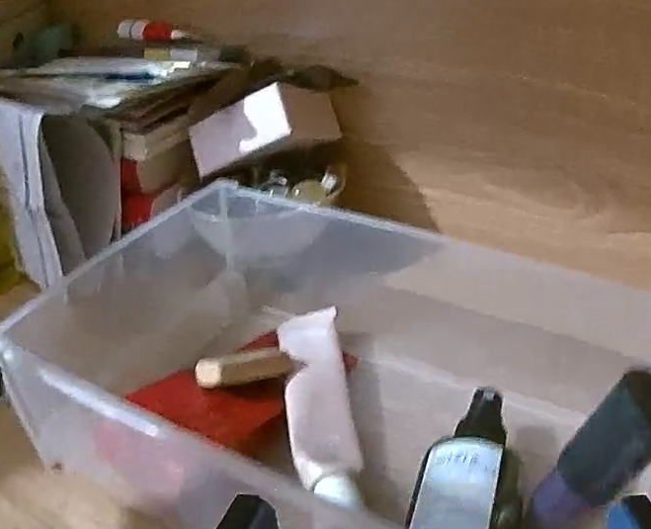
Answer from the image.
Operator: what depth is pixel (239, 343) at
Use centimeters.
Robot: about 34.2 cm
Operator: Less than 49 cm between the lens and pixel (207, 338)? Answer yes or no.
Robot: yes
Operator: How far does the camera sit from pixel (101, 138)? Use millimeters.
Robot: about 370 mm
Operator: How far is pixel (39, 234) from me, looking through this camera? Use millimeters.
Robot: about 371 mm
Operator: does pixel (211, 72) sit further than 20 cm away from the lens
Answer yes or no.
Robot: yes
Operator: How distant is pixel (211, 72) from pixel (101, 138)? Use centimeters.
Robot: about 8.1 cm
